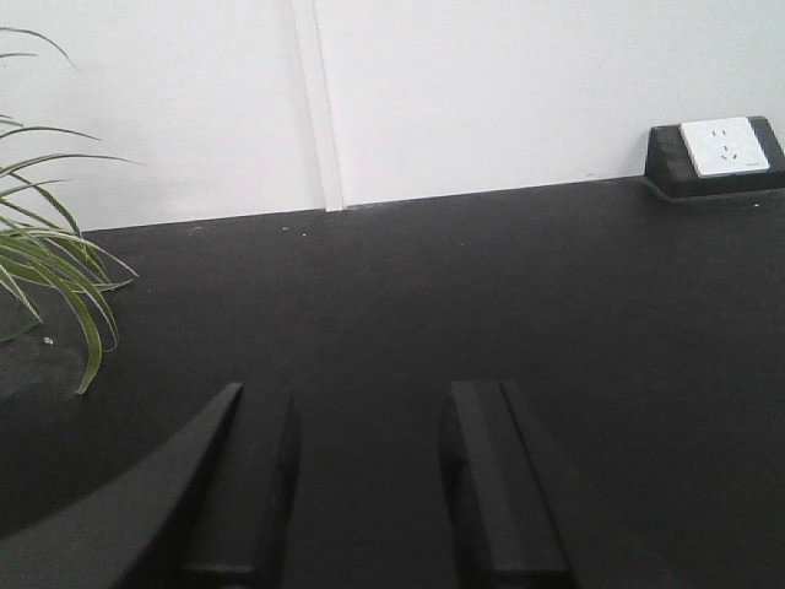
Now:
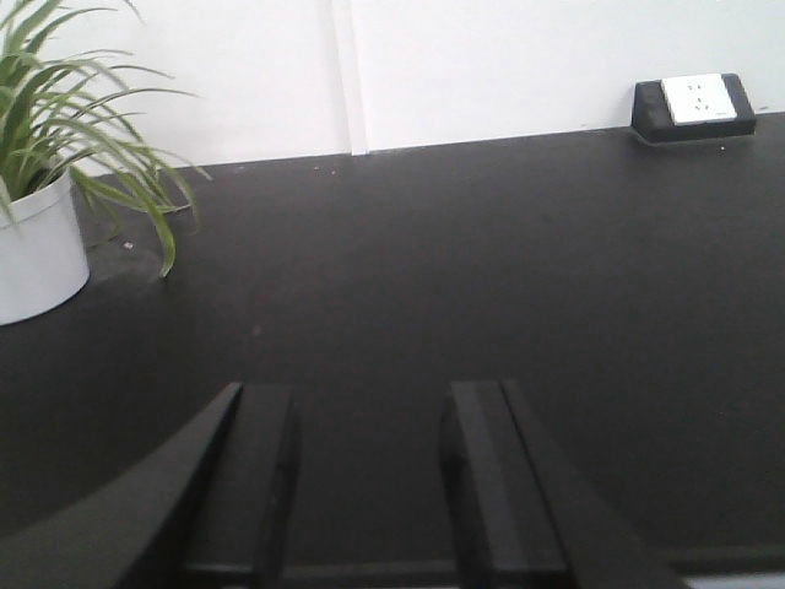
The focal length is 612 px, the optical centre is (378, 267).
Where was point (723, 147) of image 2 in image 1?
[756, 204]
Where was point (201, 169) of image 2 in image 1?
[150, 230]
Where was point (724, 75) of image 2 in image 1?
[751, 119]
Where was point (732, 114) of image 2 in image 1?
[765, 165]
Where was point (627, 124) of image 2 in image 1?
[640, 173]
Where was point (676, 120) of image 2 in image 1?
[700, 172]
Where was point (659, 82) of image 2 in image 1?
[677, 127]
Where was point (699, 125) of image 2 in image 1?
[727, 178]
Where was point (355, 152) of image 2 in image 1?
[329, 208]
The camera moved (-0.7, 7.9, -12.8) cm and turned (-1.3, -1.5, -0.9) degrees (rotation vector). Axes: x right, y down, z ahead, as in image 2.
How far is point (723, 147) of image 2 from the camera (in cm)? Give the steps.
Match in image 1: (756, 204)
Lens distortion: small
Corrected for the turn = (756, 204) rotated by (1.3, 1.5, 0.9) degrees = (781, 195)
Parallax in x = 781 - 723 = 58 px
Pixels from centre = 781 - 378 = 403 px
Depth = (focal length * move right - pixels from centre * move ahead) / parallax = (612 * (-0.7) - 403 * (-12.8)) / 58 = (-428.4 - (-5158.4)) / 58 = 4730 / 58 = 81.6 cm
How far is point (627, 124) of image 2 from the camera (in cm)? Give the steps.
Match in image 1: (640, 173)
Lens distortion: small
Corrected for the turn = (640, 173) rotated by (1.3, 1.5, 0.9) degrees = (662, 162)
Parallax in y = 162 - 124 = 38 px
Pixels from centre = 162 - 267 = -105 px
Depth = (focal length * move down - pixels from centre * move ahead) / parallax = (612 * 7.9 - (-105) * (-12.8)) / 38 = (4834.8 - 1344) / 38 = 3490.8 / 38 = 91.9 cm
